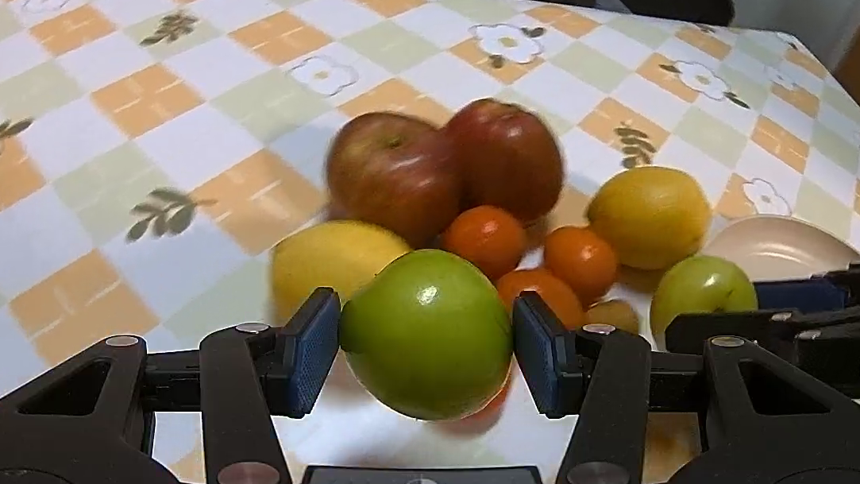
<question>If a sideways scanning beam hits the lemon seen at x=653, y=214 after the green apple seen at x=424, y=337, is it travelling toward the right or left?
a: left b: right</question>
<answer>b: right</answer>
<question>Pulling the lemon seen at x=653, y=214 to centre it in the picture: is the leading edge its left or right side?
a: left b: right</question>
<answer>a: left</answer>
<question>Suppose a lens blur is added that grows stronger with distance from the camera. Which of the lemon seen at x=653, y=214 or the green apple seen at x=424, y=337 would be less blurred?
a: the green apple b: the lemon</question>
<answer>a: the green apple</answer>
